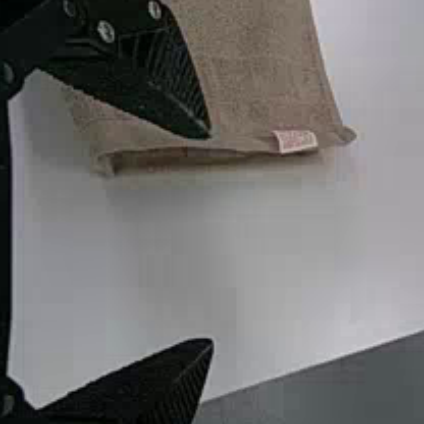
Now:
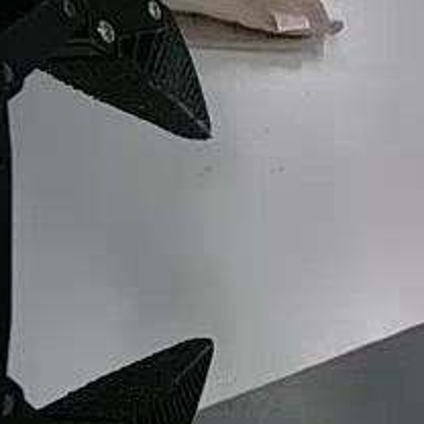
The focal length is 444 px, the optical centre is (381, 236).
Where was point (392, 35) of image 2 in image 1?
[383, 30]
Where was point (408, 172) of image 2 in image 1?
[385, 181]
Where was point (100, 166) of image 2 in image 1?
[16, 152]
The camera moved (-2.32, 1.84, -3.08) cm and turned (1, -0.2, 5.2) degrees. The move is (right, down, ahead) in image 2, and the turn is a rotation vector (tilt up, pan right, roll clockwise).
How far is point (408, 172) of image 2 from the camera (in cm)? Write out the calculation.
Match in image 1: (385, 181)
Lens distortion: small
With the camera's turn undone = (385, 181) rotated by (-1, 0.2, -5.2) degrees = (382, 189)
Parallax in x = 382 - 408 = -26 px
Pixels from centre = 382 - 381 = 1 px
Depth = (focal length · move right - pixels from centre · move ahead) / parallax = (444 · (-2.32) - 1 · (-3.08)) / (-26) = (-1030.08 - (-3.08)) / (-26) = -1027 / (-26) = 39.5 cm
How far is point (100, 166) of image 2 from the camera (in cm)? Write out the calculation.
Match in image 1: (16, 152)
Lens distortion: too large to triangulate
Depth by eye ≈ 24.7 cm
